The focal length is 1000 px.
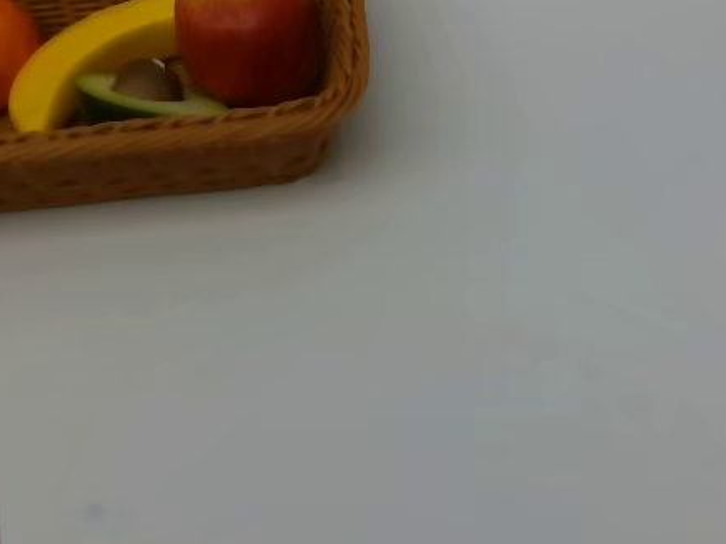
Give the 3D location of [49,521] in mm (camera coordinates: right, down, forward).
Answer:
(-131, 105, 424)

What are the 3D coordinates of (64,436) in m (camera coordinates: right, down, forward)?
(-0.134, 0.074, 0.452)

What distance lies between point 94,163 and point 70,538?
187mm

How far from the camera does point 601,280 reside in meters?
0.48

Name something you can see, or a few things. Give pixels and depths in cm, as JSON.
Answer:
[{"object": "tan basket", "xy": [85, 167], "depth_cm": 50.7}]

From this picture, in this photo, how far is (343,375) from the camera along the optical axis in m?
0.46

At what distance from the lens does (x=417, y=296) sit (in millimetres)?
484

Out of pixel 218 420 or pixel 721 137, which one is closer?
pixel 218 420

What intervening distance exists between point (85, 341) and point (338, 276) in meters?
0.13

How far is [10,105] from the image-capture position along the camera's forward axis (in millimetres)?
544

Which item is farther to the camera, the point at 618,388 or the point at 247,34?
the point at 247,34

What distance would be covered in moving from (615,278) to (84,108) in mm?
295

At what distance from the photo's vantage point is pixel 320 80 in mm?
556

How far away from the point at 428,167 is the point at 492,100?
65 mm

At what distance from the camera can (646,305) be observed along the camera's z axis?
0.47 m

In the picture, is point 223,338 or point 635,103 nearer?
point 223,338

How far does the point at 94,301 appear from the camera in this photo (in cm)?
50.5

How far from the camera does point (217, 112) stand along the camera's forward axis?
21.13 inches
